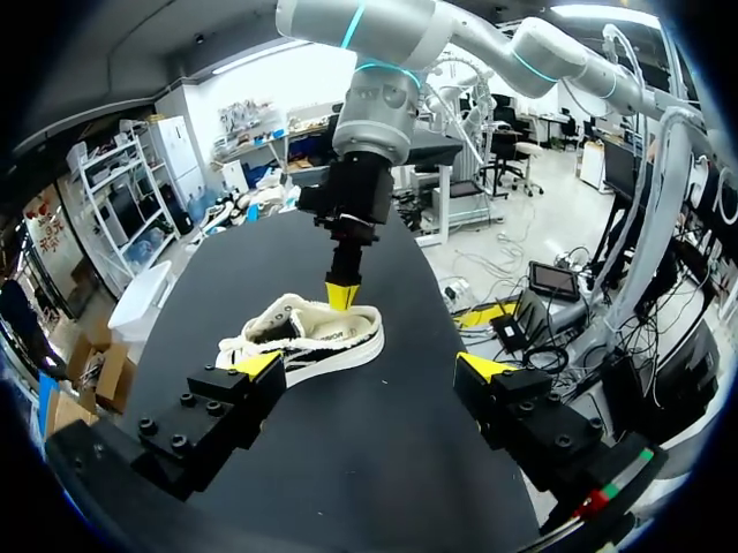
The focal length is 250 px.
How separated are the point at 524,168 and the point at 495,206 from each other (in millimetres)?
1472

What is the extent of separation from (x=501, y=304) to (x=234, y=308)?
1.212 meters

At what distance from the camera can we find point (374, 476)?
0.203m

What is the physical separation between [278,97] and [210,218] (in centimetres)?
381.4

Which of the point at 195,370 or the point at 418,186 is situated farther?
the point at 418,186

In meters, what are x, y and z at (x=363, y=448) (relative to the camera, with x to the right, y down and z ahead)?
(-0.009, 0.210, 0.232)

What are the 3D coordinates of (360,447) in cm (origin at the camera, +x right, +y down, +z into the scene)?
(-1.3, 20.9, 23.3)

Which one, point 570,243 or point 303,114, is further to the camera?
point 303,114

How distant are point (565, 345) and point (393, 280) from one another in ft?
3.239

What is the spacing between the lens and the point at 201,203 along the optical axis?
2.920 meters

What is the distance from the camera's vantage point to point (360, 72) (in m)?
0.230

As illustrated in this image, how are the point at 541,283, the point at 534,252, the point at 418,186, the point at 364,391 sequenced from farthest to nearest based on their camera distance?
the point at 418,186
the point at 534,252
the point at 541,283
the point at 364,391

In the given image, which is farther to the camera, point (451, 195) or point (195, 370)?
point (451, 195)

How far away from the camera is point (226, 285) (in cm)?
51.4

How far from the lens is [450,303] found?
130.2 cm

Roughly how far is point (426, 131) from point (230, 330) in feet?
5.913

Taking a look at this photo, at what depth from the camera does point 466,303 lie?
1.287 m

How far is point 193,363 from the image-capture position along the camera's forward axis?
34.6 cm

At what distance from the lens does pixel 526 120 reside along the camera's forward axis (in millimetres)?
3691

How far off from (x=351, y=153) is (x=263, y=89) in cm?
496.6

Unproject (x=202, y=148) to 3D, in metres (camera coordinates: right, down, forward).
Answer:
(-3.176, -2.314, 3.339)

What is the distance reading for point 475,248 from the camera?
66.28 inches

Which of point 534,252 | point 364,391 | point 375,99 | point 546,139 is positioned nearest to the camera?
point 375,99
